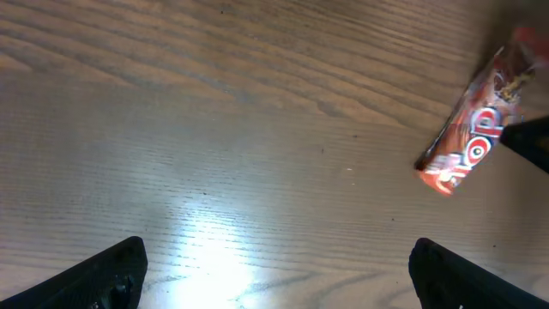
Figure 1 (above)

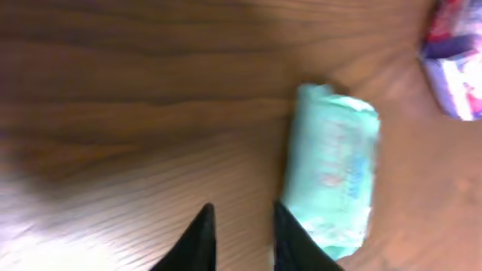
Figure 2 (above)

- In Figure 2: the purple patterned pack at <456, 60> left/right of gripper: Right.
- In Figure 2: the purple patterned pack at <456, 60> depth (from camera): 28 centimetres.
